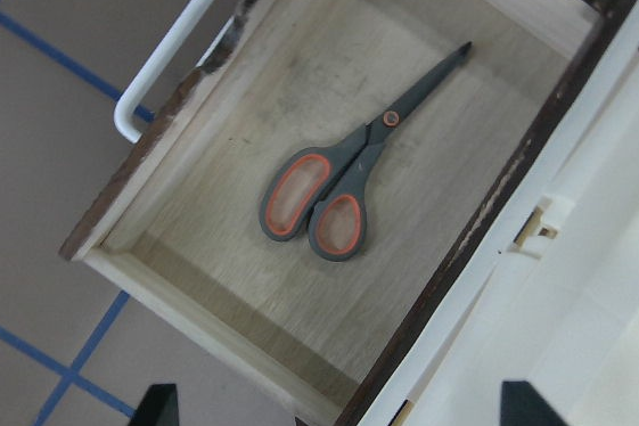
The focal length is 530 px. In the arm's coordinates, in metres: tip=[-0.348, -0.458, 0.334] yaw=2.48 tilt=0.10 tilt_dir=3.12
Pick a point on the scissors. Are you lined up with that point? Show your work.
Scissors: at (320, 180)
Spot straight below the gripper: (288, 269)
Error right in the picture ≈ 0.024 m
Error up in the picture ≈ 0.064 m
Picture right, in the arm's axes = (cos(yaw), sin(yaw)) = (cos(2.48), sin(2.48)) = (-0.789, 0.614)
Picture up, in the arm's axes = (-sin(yaw), cos(yaw)) = (-0.614, -0.789)
Move = error right × picture right + error up × picture up = 0.024 × (-0.789, 0.614) + 0.064 × (-0.614, -0.789) = (-0.058, -0.036) m
Target = tip + move = (-0.348, -0.458) + (-0.058, -0.036) = (-0.406, -0.494) m
Distance to move = √((-0.058)² + (-0.036)²) = 0.068 m
Lined up (within 0.02 m)? 0.068 ≥ 0.02, so no
